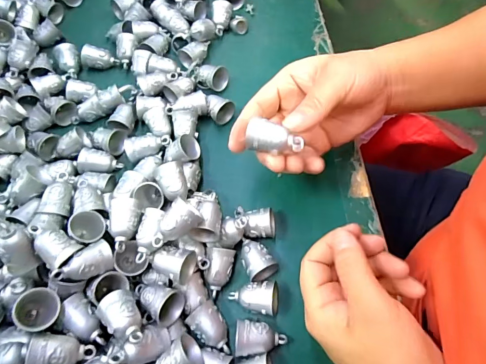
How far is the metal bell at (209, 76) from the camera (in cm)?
36.6
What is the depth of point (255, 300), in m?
0.265
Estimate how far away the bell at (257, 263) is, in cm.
28.4
